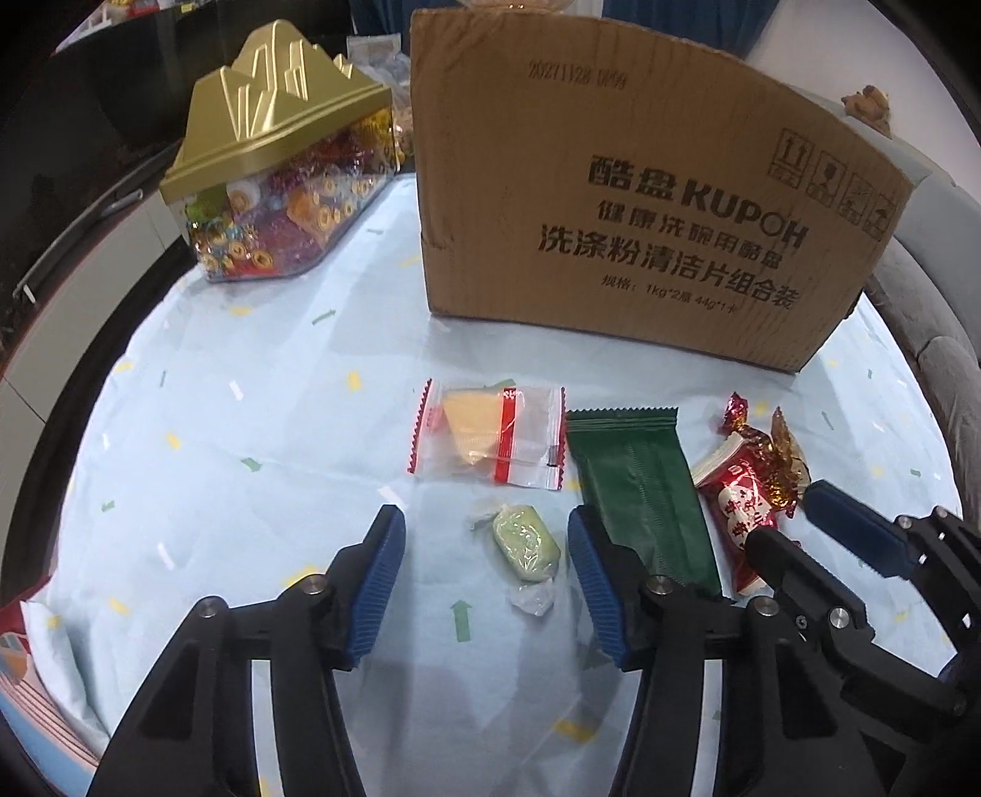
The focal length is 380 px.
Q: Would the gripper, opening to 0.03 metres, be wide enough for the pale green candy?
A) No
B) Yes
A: B
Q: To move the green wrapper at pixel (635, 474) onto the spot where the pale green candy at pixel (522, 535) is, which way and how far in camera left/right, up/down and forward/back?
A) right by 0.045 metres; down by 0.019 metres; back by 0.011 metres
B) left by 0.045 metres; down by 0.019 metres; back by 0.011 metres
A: B
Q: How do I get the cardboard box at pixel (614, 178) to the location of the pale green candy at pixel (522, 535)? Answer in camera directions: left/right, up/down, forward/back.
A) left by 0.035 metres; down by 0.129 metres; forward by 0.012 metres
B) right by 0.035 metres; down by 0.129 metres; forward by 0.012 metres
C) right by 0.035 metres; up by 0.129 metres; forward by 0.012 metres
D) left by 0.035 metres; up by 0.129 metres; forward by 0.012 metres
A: A
